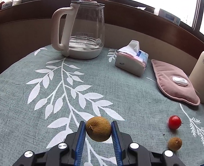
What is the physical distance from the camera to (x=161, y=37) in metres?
0.48

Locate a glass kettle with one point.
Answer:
(84, 32)

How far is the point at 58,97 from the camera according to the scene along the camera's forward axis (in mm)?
201

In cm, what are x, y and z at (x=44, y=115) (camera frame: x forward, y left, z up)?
(16.2, 9.2, -5.0)

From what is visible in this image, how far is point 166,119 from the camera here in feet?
0.70

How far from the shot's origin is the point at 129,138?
3.41 inches

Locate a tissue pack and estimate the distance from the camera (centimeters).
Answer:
(131, 61), 33.0 centimeters

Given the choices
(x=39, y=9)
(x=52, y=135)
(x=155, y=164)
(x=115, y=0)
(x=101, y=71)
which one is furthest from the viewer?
(x=115, y=0)

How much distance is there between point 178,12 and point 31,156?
86.7 cm

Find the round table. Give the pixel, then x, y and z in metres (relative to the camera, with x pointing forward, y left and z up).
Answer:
[7,121], at (0.129, 0.154, -0.057)

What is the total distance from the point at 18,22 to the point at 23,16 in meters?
0.05

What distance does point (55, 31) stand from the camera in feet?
0.88

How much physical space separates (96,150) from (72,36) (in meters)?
0.32

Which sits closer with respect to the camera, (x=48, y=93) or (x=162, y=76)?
(x=48, y=93)

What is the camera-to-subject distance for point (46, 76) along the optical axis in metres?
0.24

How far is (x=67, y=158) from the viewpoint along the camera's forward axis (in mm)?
64

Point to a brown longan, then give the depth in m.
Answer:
[98, 129], 0.105 m

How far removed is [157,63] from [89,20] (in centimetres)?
29.6

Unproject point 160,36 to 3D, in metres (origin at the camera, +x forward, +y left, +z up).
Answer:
(0.481, -0.288, 0.235)

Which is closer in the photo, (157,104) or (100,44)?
(157,104)

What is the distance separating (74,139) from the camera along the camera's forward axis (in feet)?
0.27
